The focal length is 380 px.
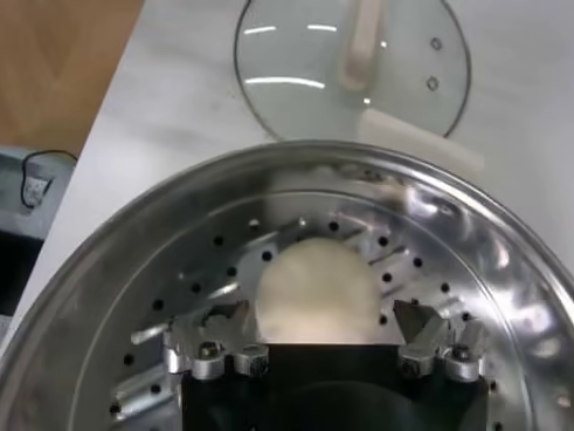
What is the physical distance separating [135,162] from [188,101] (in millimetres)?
90

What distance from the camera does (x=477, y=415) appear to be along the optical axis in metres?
0.129

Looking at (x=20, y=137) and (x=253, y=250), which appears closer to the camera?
(x=253, y=250)

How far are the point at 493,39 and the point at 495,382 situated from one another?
42.1cm

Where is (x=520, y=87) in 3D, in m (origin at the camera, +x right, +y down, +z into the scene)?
(0.288, -0.158, 0.457)

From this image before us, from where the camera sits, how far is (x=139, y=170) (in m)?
0.412

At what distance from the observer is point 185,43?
1.467ft

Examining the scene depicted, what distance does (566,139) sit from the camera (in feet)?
1.462

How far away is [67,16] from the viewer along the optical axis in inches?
48.33

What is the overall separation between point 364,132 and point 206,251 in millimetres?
124

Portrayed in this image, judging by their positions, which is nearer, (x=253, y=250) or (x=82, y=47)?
(x=253, y=250)

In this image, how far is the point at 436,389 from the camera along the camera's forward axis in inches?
5.46

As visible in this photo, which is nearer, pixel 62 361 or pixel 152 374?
pixel 62 361

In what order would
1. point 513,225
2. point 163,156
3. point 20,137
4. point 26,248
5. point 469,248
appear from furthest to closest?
point 20,137, point 26,248, point 163,156, point 469,248, point 513,225

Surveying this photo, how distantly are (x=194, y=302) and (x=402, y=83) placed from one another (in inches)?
13.85

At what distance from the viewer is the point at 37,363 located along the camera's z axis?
0.181 m

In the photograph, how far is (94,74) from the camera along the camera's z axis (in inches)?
47.28

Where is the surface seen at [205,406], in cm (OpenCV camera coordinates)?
(-2.8, 6.5, 13.2)

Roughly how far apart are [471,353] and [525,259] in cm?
7.5

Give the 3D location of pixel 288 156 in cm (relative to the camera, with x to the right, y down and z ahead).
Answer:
(0.1, -3.1, 20.4)

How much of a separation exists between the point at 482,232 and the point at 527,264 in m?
0.027

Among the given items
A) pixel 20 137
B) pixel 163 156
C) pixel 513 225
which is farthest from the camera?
pixel 20 137

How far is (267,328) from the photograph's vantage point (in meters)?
0.217
